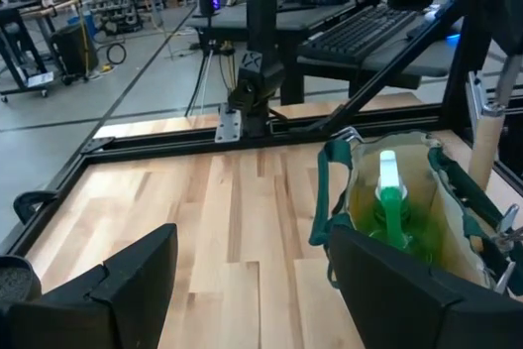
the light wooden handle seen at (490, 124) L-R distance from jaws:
0.205 metres right.
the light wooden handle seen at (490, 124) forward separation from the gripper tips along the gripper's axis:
0.163 metres.
